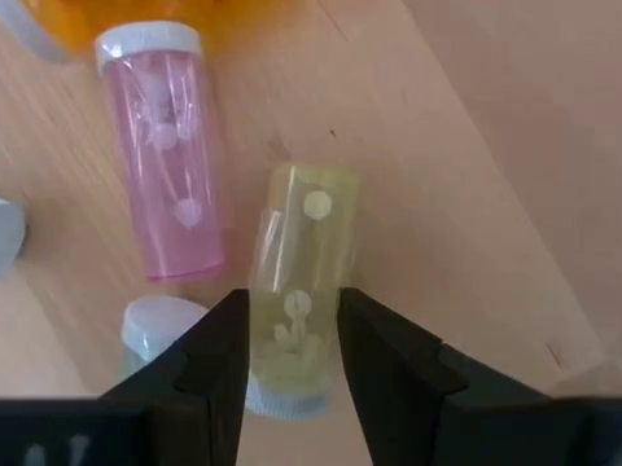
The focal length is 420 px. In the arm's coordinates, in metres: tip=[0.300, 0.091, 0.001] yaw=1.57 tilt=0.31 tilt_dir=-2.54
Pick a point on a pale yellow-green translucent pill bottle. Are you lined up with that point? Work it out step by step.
Pale yellow-green translucent pill bottle: at (294, 291)
Spot straight below the gripper: (302, 305)
Gap right in the picture: about -0.002 m
Gap up in the picture: about 0.004 m
Picture right, in the arm's axes = (cos(yaw), sin(yaw)) = (cos(1.57), sin(1.57)) = (0.001, 1.000)
Picture up, in the arm's axes = (-sin(yaw), cos(yaw)) = (-1.000, 0.001)
Move = gap right * picture right + gap up * picture up = -0.002 * (0.001, 1.000) + 0.004 * (-1.000, 0.001) = (-0.004, -0.002) m
New position = tip + move = (0.300, 0.091) + (-0.004, -0.002) = (0.296, 0.089) m
Length of the move = sqrt((-0.004)^2 + (-0.002)^2) = 0.004 m
Lined up (within 0.02 m)? 0.004 < 0.02, so yes
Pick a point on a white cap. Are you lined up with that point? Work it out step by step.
White cap: at (150, 42)
Spot straight below the gripper: (302, 305)
Gap right in the picture: about -0.035 m
Gap up in the picture: about 0.064 m
Picture right, in the arm's axes = (cos(yaw), sin(yaw)) = (cos(1.57), sin(1.57)) = (0.001, 1.000)
Picture up, in the arm's axes = (-sin(yaw), cos(yaw)) = (-1.000, 0.001)
Move = gap right * picture right + gap up * picture up = -0.035 * (0.001, 1.000) + 0.064 * (-1.000, 0.001) = (-0.064, -0.035) m
New position = tip + move = (0.300, 0.091) + (-0.064, -0.035) = (0.236, 0.056) m
Length of the move = sqrt((-0.064)^2 + (-0.035)^2) = 0.073 m
Lined up (within 0.02 m)? 0.073 >= 0.02, so no
